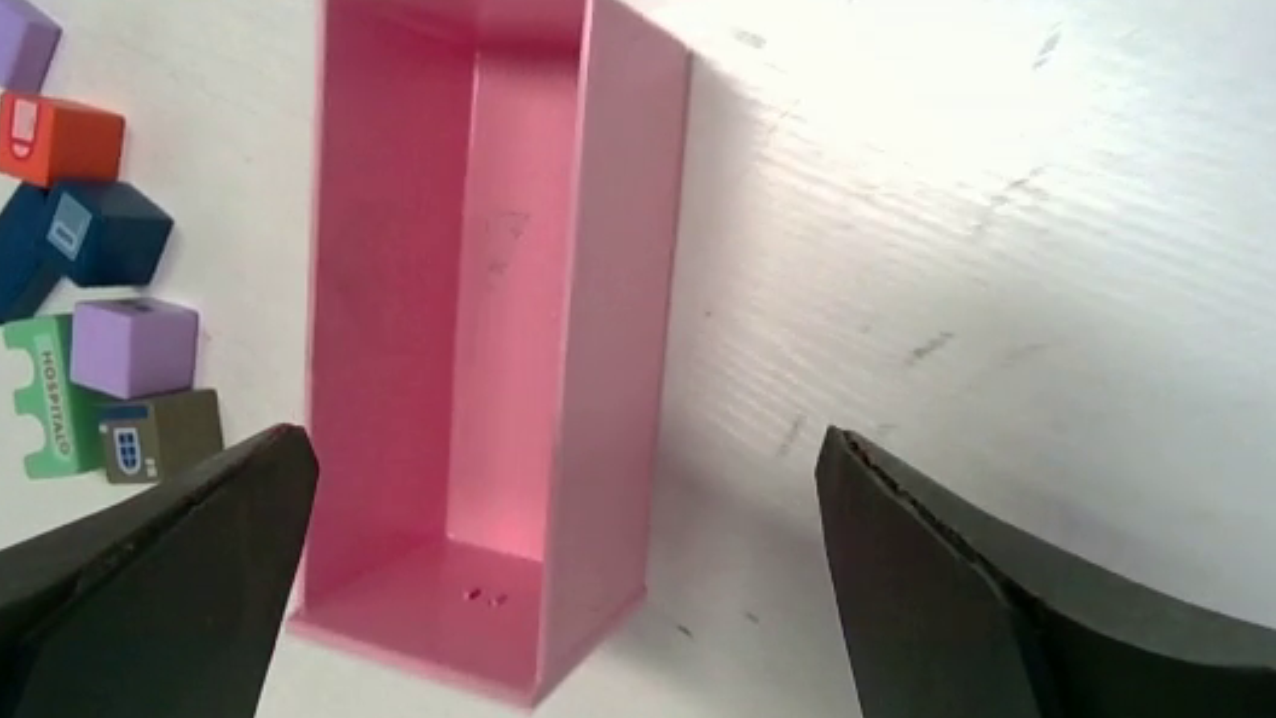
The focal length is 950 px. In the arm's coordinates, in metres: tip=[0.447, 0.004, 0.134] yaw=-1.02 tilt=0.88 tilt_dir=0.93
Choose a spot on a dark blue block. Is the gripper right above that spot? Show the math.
Dark blue block: at (107, 233)
Going straight down, the gripper lands at: (770, 369)
Gap right in the image ≈ -0.230 m
Gap up in the image ≈ 0.039 m
Image right, in the arm's axes = (cos(yaw), sin(yaw)) = (cos(-1.02), sin(-1.02)) = (0.523, -0.852)
Image up, in the arm's axes = (-sin(yaw), cos(yaw)) = (0.852, 0.523)
Move = gap right × image right + gap up × image up = -0.230 × (0.523, -0.852) + 0.039 × (0.852, 0.523) = (-0.087, 0.216) m
Goal = tip + move = (0.447, 0.004) + (-0.087, 0.216) = (0.360, 0.220) m
Distance to move = √((-0.087)² + 0.216²) = 0.233 m
Lined up (within 0.02 m)? 0.233 ≥ 0.02, so no
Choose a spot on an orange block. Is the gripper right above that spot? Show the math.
Orange block: at (54, 139)
Going straight down, the gripper lands at: (770, 369)
Gap right in the image ≈ -0.251 m
Gap up in the image ≈ 0.072 m
Image right, in the arm's axes = (cos(yaw), sin(yaw)) = (cos(-1.02), sin(-1.02)) = (0.523, -0.852)
Image up, in the arm's axes = (-sin(yaw), cos(yaw)) = (0.852, 0.523)
Move = gap right × image right + gap up × image up = -0.251 × (0.523, -0.852) + 0.072 × (0.852, 0.523) = (-0.070, 0.252) m
Goal = tip + move = (0.447, 0.004) + (-0.070, 0.252) = (0.377, 0.256) m
Distance to move = √((-0.070)² + 0.252²) = 0.262 m
Lined up (within 0.02 m)? 0.262 ≥ 0.02, so no
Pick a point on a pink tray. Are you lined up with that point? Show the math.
Pink tray: at (499, 114)
Going straight down, the gripper lands at: (770, 369)
Gap right in the image ≈ -0.085 m
Gap up in the image ≈ 0.074 m
Image right, in the arm's axes = (cos(yaw), sin(yaw)) = (cos(-1.02), sin(-1.02)) = (0.523, -0.852)
Image up, in the arm's axes = (-sin(yaw), cos(yaw)) = (0.852, 0.523)
Move = gap right × image right + gap up × image up = -0.085 × (0.523, -0.852) + 0.074 × (0.852, 0.523) = (0.019, 0.111) m
Goal = tip + move = (0.447, 0.004) + (0.019, 0.111) = (0.466, 0.115) m
Distance to move = √(0.019² + 0.111²) = 0.113 m
Lined up (within 0.02 m)? 0.113 ≥ 0.02, so no
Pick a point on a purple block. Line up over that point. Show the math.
Purple block: at (10, 39)
Going straight down, the gripper lands at: (770, 369)
Gap right in the image ≈ -0.290 m
Gap up in the image ≈ 0.112 m
Image right, in the arm's axes = (cos(yaw), sin(yaw)) = (cos(-1.02), sin(-1.02)) = (0.523, -0.852)
Image up, in the arm's axes = (-sin(yaw), cos(yaw)) = (0.852, 0.523)
Move = gap right × image right + gap up × image up = -0.290 × (0.523, -0.852) + 0.112 × (0.852, 0.523) = (-0.056, 0.306) m
Goal = tip + move = (0.447, 0.004) + (-0.056, 0.306) = (0.391, 0.310) m
Distance to move = √((-0.056)² + 0.306²) = 0.311 m
Lined up to begin with (within 0.02 m)? 0.311 ≥ 0.02, so no
